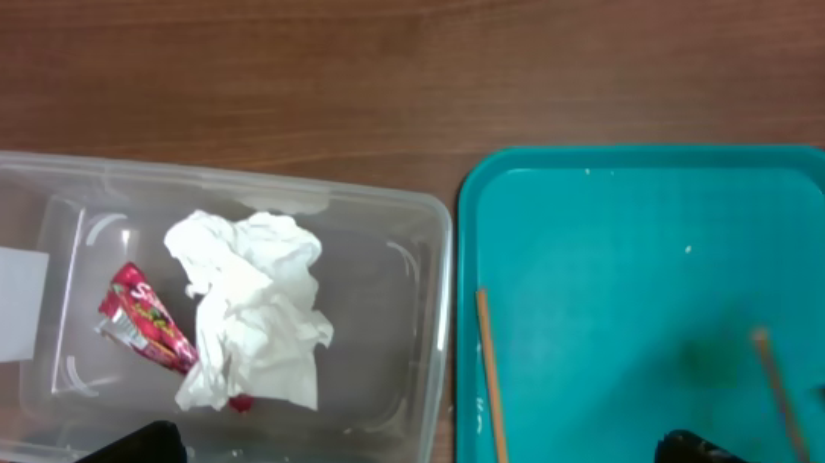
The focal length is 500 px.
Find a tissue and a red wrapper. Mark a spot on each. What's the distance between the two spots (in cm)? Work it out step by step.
Tissue: at (246, 258), depth ≈ 35.1 cm
Red wrapper: at (135, 325), depth ≈ 35.4 cm
Gap in the image plane ≈ 9.5 cm
Depth gap = 35.4 − 35.1 = 0.3 cm
Total distance = √(gap in the image plane² + depth gap²) = √(9.5² + 0.3²) = 9.5 cm
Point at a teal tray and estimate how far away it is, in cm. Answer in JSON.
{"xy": [641, 249], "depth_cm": 38.5}
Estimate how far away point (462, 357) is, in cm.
37.7
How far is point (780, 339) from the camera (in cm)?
37.4
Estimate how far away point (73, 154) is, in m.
0.415
